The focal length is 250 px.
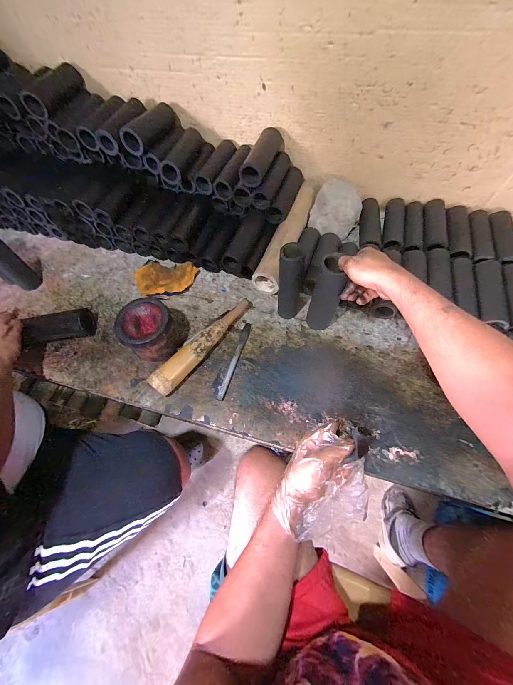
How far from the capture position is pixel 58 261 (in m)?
0.705

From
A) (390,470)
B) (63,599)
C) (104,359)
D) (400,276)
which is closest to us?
(400,276)

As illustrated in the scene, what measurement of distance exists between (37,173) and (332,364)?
993mm

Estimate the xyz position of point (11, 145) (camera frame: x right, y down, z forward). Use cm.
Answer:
(-67.6, -54.3, 68.0)

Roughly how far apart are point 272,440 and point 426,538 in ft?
1.508

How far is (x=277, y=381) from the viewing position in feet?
1.677

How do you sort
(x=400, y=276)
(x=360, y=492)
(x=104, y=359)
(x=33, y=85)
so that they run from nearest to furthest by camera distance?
(x=400, y=276) < (x=360, y=492) < (x=104, y=359) < (x=33, y=85)

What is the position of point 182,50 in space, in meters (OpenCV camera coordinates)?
(-0.175, -0.691, 0.581)

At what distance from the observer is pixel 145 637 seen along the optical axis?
0.701m

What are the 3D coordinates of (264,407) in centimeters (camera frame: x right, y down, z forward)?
(1.6, 12.8, 48.5)

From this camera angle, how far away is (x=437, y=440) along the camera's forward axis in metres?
0.453

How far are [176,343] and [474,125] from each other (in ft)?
2.699

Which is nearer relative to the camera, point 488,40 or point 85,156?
point 488,40

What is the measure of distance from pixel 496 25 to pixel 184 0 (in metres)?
0.601

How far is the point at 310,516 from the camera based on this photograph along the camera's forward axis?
14.40 inches

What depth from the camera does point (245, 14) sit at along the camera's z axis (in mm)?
507

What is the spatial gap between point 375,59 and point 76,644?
5.335 ft

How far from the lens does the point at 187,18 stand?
1.756 ft

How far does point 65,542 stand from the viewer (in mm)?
408

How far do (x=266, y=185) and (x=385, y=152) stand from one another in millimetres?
323

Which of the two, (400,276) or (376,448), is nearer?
(400,276)

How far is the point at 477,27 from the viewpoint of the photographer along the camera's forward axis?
1.463 feet

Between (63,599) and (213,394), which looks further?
(63,599)
